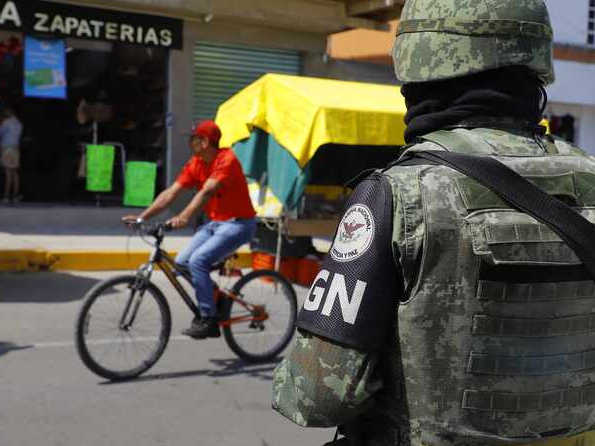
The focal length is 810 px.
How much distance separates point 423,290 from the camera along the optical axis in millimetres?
1547

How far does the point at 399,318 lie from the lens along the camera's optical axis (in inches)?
62.0

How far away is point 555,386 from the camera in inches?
64.6

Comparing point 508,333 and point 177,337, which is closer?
point 508,333

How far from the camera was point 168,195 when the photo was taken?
6.18 m

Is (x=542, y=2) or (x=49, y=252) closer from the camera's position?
(x=542, y=2)

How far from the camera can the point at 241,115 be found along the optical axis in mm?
10137

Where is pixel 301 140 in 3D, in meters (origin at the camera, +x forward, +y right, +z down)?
(9.13, 0.05, -0.93)

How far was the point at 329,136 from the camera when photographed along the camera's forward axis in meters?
8.95

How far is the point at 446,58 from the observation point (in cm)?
165

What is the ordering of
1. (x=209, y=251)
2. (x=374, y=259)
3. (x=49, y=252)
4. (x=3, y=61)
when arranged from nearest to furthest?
(x=374, y=259)
(x=209, y=251)
(x=49, y=252)
(x=3, y=61)

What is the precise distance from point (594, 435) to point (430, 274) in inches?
23.0

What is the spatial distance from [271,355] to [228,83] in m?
9.87

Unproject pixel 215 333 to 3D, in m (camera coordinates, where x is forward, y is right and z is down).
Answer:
(6.08, -0.61, 0.82)

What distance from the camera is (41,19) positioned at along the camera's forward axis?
44.1ft

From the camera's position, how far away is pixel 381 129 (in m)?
9.52

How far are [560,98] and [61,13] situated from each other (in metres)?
12.5

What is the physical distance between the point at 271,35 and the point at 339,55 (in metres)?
7.88

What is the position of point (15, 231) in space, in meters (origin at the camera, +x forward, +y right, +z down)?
(12.68, -4.34, 0.14)

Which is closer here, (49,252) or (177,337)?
(177,337)

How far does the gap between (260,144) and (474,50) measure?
8555 mm

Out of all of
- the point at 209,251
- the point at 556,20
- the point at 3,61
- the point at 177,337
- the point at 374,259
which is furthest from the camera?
the point at 556,20

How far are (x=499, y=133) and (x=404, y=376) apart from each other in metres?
0.54
